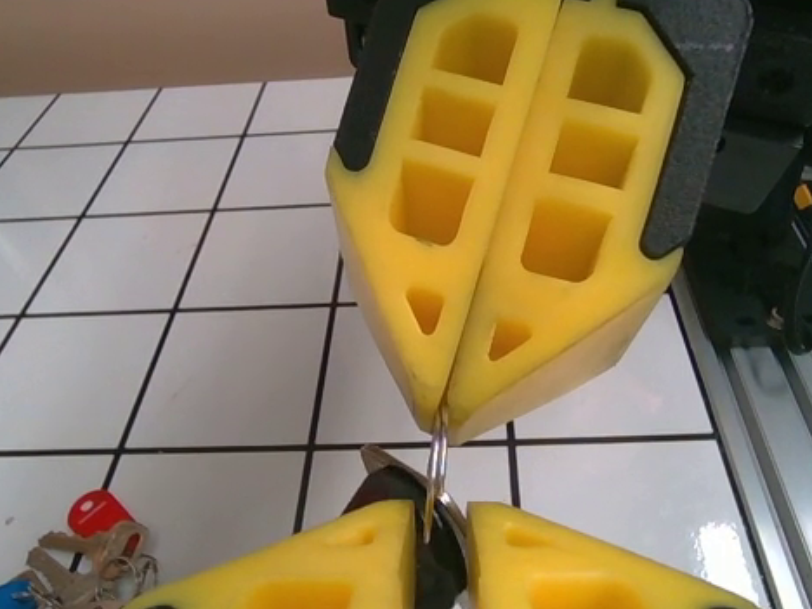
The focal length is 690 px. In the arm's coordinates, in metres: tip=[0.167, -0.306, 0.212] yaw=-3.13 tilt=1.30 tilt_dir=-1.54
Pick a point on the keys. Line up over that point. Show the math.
Keys: at (47, 569)
Spot straight below the gripper: (441, 538)
Gap right in the image ~ -0.190 m
Gap up in the image ~ 0.092 m (measured in the arm's xy plane; from this camera angle, the point appears below the landing spot)
Image right, in the arm's axes = (cos(yaw), sin(yaw)) = (cos(-3.13), sin(-3.13)) = (-1.000, -0.012)
Image up, in the arm's axes = (-sin(yaw), cos(yaw)) = (0.012, -1.000)
Move = gap right * image right + gap up * image up = -0.190 * (-1.000, -0.012) + 0.092 * (0.012, -1.000) = (0.191, -0.090) m
New position = tip + move = (0.167, -0.306) + (0.191, -0.090) = (0.358, -0.396) m
Length of the move = sqrt(0.191**2 + (-0.090)**2) = 0.211 m
Lined up before moving (within 0.02 m)? 0.211 >= 0.02, so no
